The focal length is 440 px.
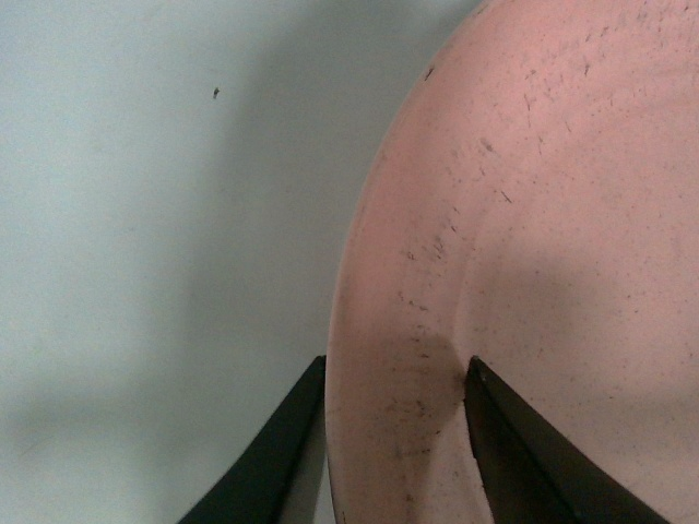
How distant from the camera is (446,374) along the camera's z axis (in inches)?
3.98

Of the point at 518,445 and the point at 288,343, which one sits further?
the point at 288,343

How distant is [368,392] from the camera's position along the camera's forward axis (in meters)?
0.091

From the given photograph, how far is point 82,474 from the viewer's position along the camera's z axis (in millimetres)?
102

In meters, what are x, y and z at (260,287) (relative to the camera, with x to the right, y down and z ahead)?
(-0.022, 0.005, 0.109)

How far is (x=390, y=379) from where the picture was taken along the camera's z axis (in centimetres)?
9.5

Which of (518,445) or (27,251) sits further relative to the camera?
(27,251)

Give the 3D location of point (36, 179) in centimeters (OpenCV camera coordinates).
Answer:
(-7.9, -2.2, 10.8)

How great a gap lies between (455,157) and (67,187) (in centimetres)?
9.6

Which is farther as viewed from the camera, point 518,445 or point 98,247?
point 98,247

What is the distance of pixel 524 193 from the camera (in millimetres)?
108

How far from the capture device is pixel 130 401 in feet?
0.342

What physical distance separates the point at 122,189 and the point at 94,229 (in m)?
0.012

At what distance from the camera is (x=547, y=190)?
109 mm

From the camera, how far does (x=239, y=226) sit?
11.1 centimetres

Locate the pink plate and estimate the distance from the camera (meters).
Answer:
(568,218), 0.110 meters

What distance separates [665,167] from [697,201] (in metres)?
0.012
